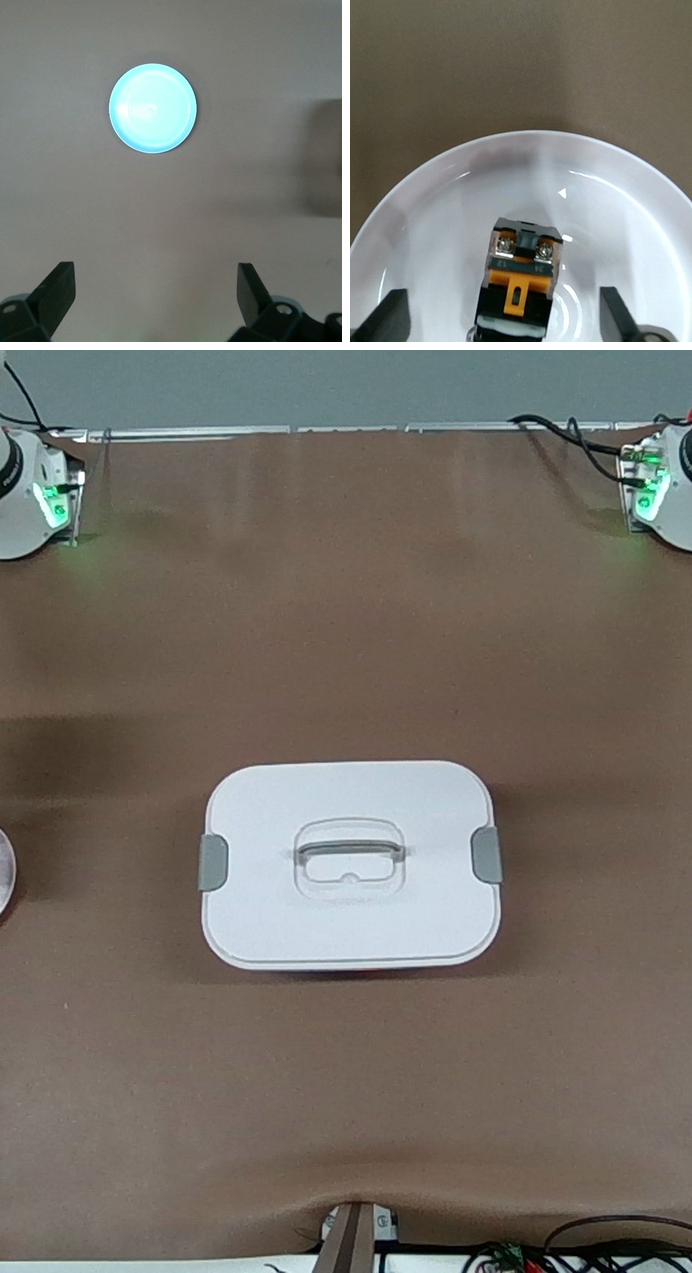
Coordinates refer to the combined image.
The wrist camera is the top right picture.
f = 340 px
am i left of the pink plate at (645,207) Yep.
